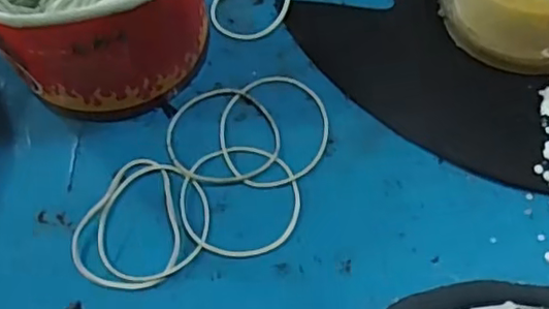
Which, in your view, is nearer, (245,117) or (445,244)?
(445,244)

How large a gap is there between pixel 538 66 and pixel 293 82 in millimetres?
118

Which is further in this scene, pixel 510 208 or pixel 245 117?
pixel 245 117

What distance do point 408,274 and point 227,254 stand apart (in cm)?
7.7

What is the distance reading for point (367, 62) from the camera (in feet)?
1.07

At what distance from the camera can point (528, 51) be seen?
0.30 metres

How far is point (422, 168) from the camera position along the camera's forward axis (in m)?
0.29

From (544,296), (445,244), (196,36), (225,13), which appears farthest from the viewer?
(225,13)

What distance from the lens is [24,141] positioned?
320mm

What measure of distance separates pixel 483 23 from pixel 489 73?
2.5cm

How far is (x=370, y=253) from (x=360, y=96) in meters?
0.08

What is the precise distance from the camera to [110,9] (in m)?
0.25

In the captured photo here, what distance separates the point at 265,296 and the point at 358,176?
0.225ft

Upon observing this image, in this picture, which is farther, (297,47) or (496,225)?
(297,47)

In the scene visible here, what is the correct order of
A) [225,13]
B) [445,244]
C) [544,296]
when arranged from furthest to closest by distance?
[225,13] → [445,244] → [544,296]

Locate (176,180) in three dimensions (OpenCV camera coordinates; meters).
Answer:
(-0.044, 0.012, 0.297)

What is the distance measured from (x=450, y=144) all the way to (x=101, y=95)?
160 millimetres

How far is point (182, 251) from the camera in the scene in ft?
0.91

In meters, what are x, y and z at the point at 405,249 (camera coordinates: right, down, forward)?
(0.055, 0.040, 0.272)

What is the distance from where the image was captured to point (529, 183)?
281 millimetres

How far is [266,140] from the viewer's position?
0.30m

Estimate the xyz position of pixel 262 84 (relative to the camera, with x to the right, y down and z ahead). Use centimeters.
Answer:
(-0.6, -3.5, 32.3)

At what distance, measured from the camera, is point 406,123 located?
30.4 centimetres
